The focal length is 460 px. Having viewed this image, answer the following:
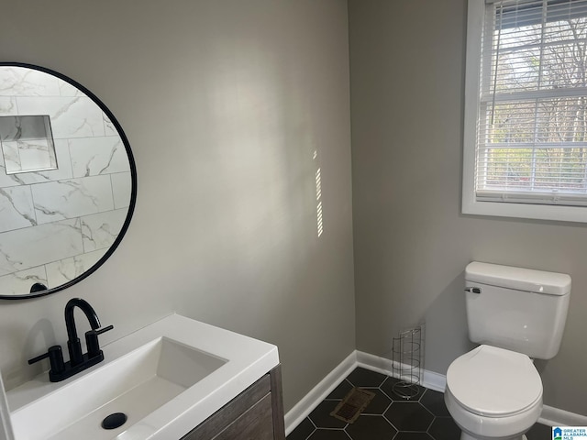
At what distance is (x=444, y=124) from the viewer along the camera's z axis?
2.46 metres

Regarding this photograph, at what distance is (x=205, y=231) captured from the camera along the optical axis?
192 centimetres

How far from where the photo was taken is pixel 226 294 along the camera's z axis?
205cm

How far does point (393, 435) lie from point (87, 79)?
217cm

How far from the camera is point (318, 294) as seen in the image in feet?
8.79

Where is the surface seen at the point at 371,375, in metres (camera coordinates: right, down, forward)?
(0.50, 1.01, 2.97)

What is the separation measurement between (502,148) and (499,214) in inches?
13.5

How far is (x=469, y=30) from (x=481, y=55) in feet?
0.45

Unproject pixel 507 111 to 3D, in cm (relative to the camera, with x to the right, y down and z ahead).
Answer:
(108, -55, 231)

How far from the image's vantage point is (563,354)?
2338 mm

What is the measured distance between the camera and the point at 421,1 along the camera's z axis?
94.7 inches

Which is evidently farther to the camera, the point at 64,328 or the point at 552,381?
the point at 552,381

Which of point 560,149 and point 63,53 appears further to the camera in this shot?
point 560,149

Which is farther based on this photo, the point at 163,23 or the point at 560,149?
the point at 560,149

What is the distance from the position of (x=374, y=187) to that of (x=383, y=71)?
2.19 ft

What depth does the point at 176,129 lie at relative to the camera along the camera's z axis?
5.77 ft

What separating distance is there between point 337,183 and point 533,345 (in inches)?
52.6

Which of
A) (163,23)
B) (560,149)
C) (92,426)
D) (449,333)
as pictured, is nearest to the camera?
(92,426)

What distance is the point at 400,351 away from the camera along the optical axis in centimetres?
290

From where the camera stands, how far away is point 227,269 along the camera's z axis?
6.69 feet

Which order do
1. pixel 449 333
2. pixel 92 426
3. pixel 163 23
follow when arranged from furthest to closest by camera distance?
1. pixel 449 333
2. pixel 163 23
3. pixel 92 426

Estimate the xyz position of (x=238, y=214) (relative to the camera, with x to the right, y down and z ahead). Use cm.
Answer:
(-25, -3, 207)

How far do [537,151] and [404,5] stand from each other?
3.40ft
